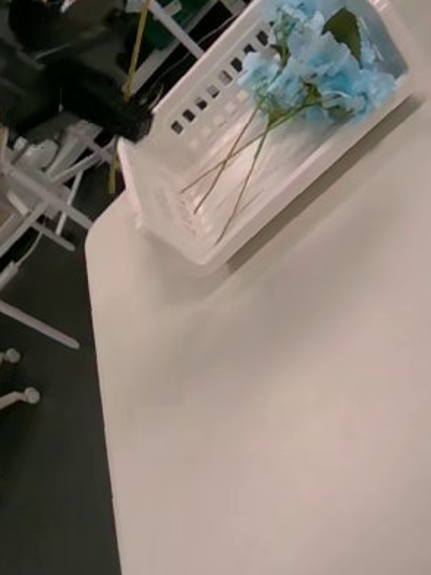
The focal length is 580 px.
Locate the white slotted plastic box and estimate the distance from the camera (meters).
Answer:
[197, 110], 0.856 meters

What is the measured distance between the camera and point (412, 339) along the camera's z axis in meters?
0.50

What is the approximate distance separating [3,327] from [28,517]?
4.006 ft

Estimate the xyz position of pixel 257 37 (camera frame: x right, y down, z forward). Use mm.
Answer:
(59, -347, 812)

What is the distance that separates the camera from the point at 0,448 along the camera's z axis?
2.46m

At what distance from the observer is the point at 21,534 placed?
80.91 inches

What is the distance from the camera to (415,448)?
0.45m

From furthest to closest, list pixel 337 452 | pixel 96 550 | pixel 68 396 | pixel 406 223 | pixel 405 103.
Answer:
1. pixel 68 396
2. pixel 96 550
3. pixel 405 103
4. pixel 406 223
5. pixel 337 452

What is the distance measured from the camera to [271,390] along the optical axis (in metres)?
0.59

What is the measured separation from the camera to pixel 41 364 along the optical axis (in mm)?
2571

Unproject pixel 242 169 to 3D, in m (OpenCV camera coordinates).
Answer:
(0.039, -0.165, 0.816)

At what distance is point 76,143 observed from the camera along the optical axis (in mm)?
3060

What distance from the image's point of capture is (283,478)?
1.721 feet

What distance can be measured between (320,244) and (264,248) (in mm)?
87

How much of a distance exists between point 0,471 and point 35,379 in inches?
15.94

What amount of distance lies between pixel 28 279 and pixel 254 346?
2692 mm

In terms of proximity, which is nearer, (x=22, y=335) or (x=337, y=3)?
(x=337, y=3)

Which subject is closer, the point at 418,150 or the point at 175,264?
the point at 418,150
